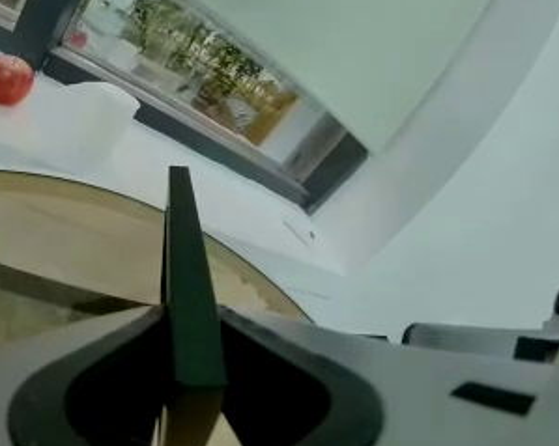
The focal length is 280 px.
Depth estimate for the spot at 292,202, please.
From the lens, the spot at 292,202 is about 0.959 meters away.

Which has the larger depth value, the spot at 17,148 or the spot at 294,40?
Depth comparison of the spot at 17,148 and the spot at 294,40: the farther is the spot at 294,40.

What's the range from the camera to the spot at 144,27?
Looking through the camera, the spot at 144,27 is about 0.537 meters away.

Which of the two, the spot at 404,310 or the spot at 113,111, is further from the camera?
Checking the spot at 404,310 against the spot at 113,111, the farther from the camera turns out to be the spot at 404,310.

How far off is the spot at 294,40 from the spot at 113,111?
The distance of the spot at 113,111 from the spot at 294,40 is about 0.380 meters.

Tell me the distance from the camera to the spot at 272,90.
From the viewpoint of this photo, the spot at 272,90 is 0.849 meters away.

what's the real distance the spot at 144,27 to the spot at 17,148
The distance from the spot at 144,27 to the spot at 17,148 is 0.496 meters.

